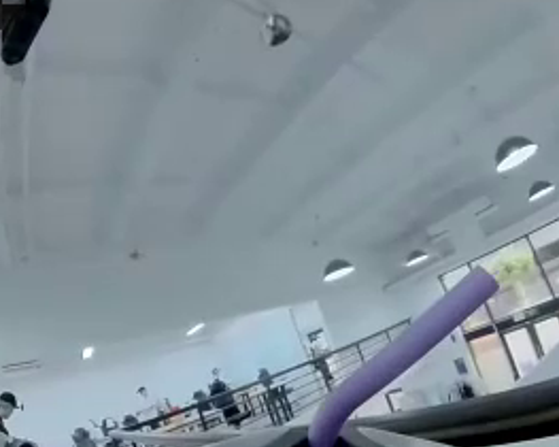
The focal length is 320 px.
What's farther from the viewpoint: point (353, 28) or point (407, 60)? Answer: point (407, 60)
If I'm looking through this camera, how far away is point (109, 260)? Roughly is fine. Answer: 4.7 meters
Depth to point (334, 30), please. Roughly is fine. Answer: 2.8 meters
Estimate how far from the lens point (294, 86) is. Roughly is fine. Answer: 3.3 meters
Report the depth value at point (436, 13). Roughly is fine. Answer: 2.8 meters
